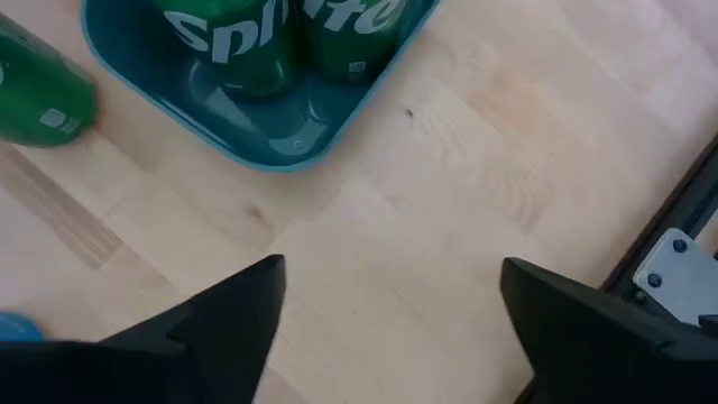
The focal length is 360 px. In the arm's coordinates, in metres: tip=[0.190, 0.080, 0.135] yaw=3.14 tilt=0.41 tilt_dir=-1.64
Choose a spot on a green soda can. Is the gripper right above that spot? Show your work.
Green soda can: at (48, 106)
Spot straight below the gripper: (370, 239)
Error right in the picture ≈ -0.191 m
Error up in the picture ≈ 0.081 m
Picture right, in the arm's axes = (cos(yaw), sin(yaw)) = (cos(3.14), sin(3.14)) = (-1.000, 0.002)
Picture up, in the arm's axes = (-sin(yaw), cos(yaw)) = (-0.002, -1.000)
Move = error right × picture right + error up × picture up = -0.191 × (-1.000, 0.002) + 0.081 × (-0.002, -1.000) = (0.191, -0.081) m
Goal = tip + move = (0.190, 0.080) + (0.191, -0.081) = (0.381, -0.001) m
Distance to move = √(0.191² + (-0.081)²) = 0.207 m
Lined up (within 0.02 m)? 0.207 ≥ 0.02, so no
